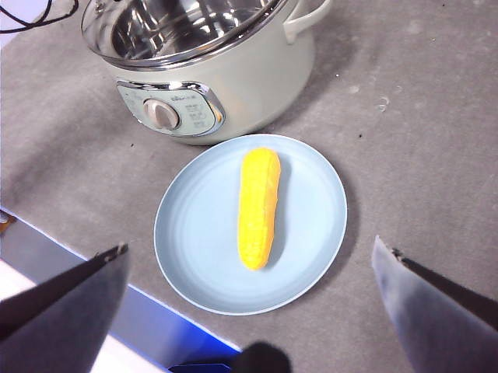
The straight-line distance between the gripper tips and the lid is 42 cm.
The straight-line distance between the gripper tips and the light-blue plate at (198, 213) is 27 cm.
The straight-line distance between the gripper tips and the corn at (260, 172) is 23 cm.
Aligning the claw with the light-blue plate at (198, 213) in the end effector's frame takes 6 cm left and 10 cm down.
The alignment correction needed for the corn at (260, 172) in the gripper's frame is 1 cm right and 5 cm down.
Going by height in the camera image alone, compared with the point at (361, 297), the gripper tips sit higher.
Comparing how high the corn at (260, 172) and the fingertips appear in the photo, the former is higher.
